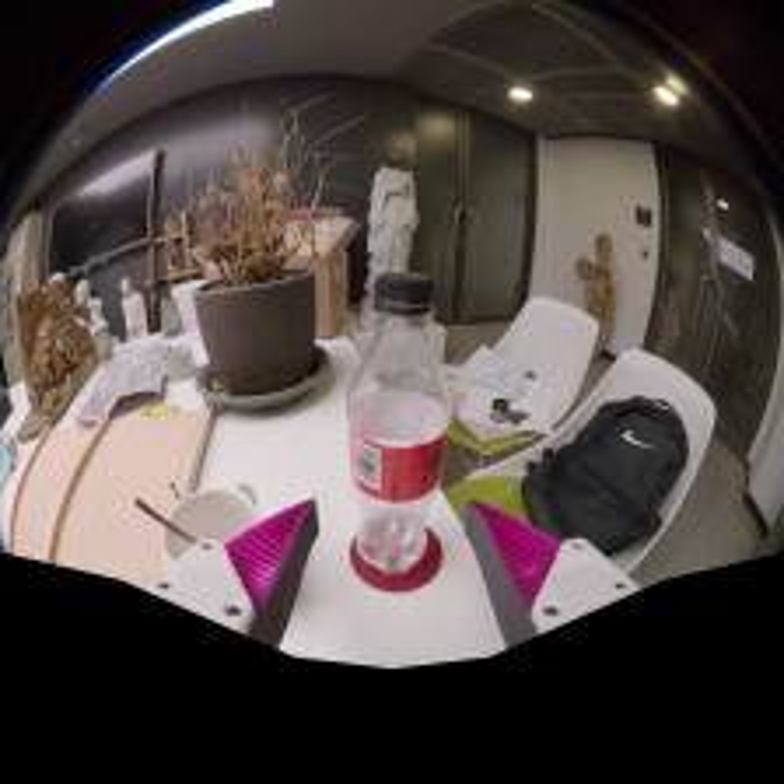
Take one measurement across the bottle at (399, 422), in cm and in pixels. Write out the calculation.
Real size ≈ 4.9 cm
Opposite edges: (352, 425), (450, 420)
Size in pixels = √((450 - 352)² + (425 - 420)²) = 98 px
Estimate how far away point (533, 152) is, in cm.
256.0
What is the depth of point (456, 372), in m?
1.24
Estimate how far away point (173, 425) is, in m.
0.41
